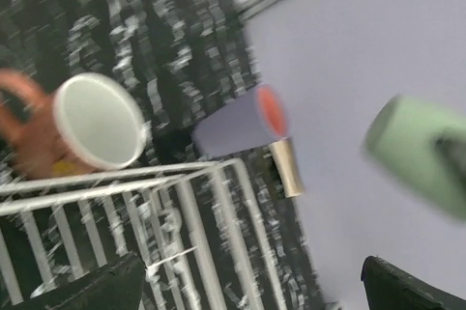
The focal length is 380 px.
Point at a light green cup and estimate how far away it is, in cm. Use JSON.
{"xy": [403, 134], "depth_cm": 28.8}
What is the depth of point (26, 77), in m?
0.373
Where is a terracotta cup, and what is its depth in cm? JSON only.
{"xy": [82, 129], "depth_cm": 32.1}
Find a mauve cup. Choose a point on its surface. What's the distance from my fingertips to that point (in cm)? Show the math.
Where the fingertips would meet: pixel (254, 260), depth ≈ 14.9 cm
Mauve cup: pixel (250, 123), depth ≈ 52.0 cm
Forward = object depth - fingertip depth = 52.0 - 14.9 = 37.1 cm
Right of the fingertips ≈ -1.0 cm
Down from the fingertips ≈ -14.1 cm
Straight-line distance = sqrt(forward^2 + right^2 + down^2) = sqrt(37.1^2 + (-1.0)^2 + (-14.1)^2) = 39.7 cm
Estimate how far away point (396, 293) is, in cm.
11.2
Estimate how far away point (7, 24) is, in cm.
36.9
